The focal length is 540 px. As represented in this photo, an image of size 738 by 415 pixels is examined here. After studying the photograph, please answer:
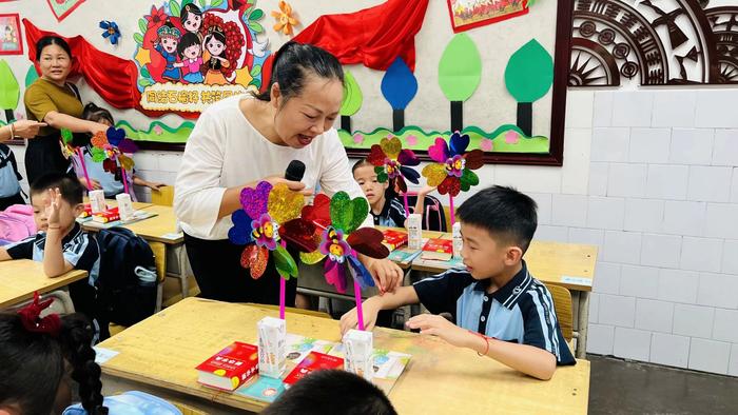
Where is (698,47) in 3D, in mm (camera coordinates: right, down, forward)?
(1696, -822, 2793)

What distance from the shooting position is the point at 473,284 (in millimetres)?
1700

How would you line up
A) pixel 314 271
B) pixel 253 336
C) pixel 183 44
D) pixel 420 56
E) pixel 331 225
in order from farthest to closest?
pixel 183 44 → pixel 420 56 → pixel 314 271 → pixel 253 336 → pixel 331 225

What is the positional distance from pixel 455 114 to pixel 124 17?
115 inches

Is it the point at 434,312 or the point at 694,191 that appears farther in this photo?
the point at 694,191

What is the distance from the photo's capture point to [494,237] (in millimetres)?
1602

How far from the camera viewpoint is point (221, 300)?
1.96m

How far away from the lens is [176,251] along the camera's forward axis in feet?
9.69

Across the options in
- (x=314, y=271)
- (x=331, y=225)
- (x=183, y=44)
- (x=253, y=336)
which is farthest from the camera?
(x=183, y=44)

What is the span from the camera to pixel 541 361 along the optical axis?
4.39 ft

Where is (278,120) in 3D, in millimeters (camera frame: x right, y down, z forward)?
(-274, -264, 1647)

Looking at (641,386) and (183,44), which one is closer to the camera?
(641,386)

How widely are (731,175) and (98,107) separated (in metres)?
4.66

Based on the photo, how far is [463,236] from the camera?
5.45ft

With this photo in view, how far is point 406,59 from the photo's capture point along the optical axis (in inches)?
139

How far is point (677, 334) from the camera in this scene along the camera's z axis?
3.13 metres

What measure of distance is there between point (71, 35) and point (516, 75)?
12.7 ft

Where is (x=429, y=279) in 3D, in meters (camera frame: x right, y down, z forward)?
(0.20, 0.24, 1.80)

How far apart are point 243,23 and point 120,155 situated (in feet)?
4.25

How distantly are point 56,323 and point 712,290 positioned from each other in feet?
10.4

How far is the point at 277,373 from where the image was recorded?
1400mm

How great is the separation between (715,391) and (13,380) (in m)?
3.19
